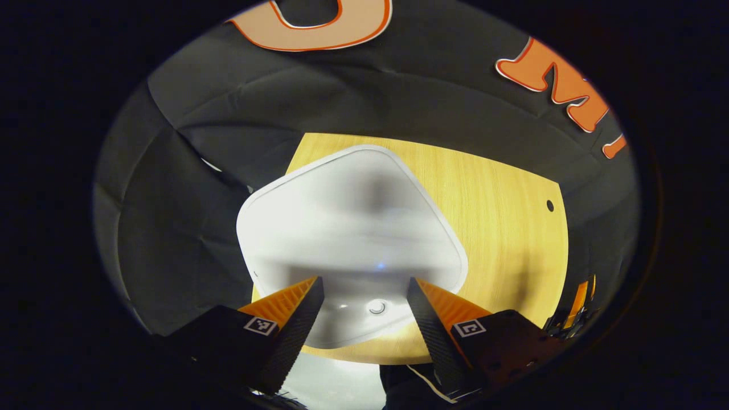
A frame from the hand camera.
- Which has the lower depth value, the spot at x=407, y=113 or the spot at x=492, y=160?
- the spot at x=407, y=113
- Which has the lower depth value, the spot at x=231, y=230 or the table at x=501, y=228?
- the table at x=501, y=228
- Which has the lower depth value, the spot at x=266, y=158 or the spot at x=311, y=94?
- the spot at x=311, y=94
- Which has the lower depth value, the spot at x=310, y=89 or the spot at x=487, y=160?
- the spot at x=310, y=89
